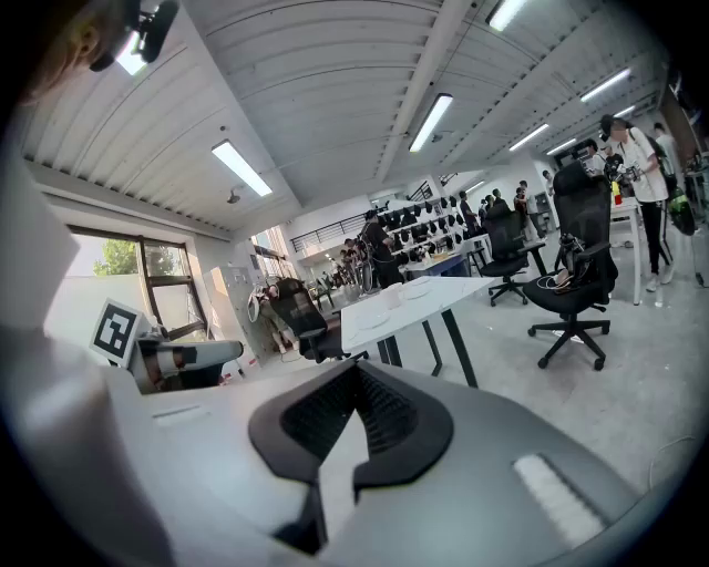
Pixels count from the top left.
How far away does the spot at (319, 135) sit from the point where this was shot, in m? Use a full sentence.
Along the camera's viewing axis, the spot at (319, 135) is 1.910 metres out.
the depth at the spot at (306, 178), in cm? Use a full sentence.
The estimated depth of the spot at (306, 178) from the camera is 283.0 centimetres.
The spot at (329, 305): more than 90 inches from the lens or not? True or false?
true
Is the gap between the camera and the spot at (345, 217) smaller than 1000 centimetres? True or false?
true
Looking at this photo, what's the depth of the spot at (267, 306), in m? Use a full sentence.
Relative to the camera, the spot at (267, 306) sits at a depth of 2.747 metres.
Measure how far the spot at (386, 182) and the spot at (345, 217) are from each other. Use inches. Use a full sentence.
The direct distance between the spot at (386, 182) and the spot at (345, 217) works out to 67.4 inches.
